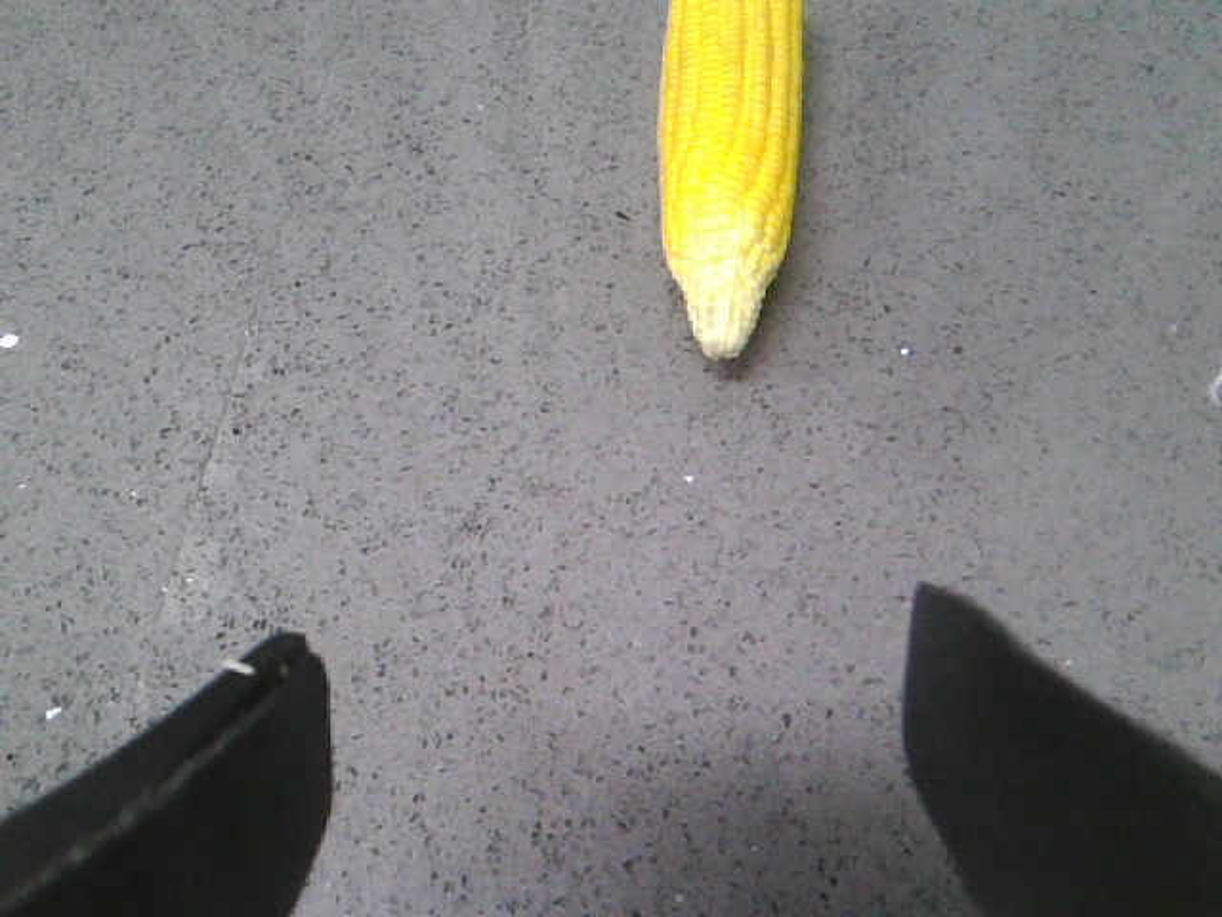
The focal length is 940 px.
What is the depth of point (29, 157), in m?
0.361
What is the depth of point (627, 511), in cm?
28.3
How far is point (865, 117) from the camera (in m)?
0.374
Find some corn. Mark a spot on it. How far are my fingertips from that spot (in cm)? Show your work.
Where the fingertips would meet: at (629, 694), depth ≈ 11.7 cm
Corn: at (732, 62), depth ≈ 32.5 cm
Ahead = object depth - fingertip depth = 32.5 - 11.7 = 20.8 cm
Right of the fingertips ≈ 4.1 cm
Down from the fingertips ≈ -16.0 cm
Total distance = sqrt(ahead^2 + right^2 + down^2) = sqrt(20.8^2 + 4.1^2 + (-16.0)^2) = 26.6 cm
